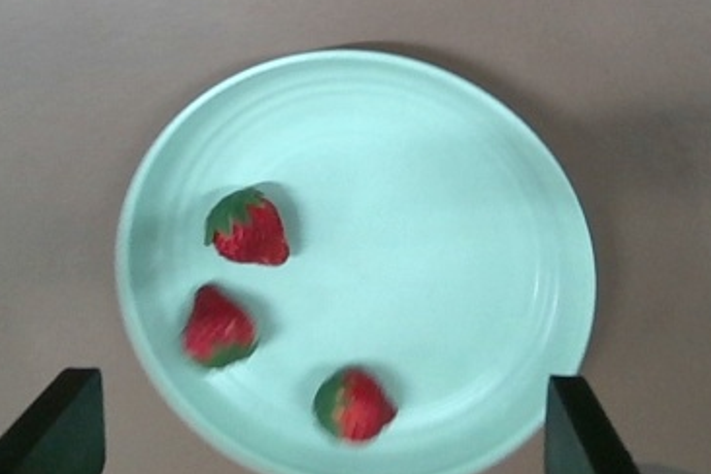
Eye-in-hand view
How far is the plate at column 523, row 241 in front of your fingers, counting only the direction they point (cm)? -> 15.2
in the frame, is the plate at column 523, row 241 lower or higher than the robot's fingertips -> higher
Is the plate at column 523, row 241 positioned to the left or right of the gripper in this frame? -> right
